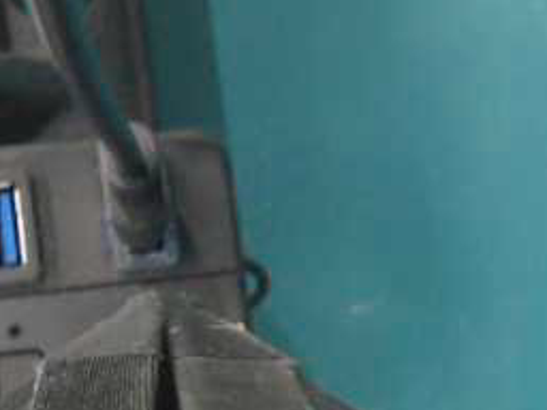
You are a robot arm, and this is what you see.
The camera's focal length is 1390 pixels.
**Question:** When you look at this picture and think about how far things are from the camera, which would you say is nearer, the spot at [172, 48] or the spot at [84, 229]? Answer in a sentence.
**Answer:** The spot at [172, 48] and the spot at [84, 229] differ in depth, and the closer of them is the spot at [84, 229].

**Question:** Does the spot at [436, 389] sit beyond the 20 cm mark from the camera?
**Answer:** yes

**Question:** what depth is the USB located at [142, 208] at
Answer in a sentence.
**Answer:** Looking through the camera, the USB located at [142, 208] is about 17.8 cm away.

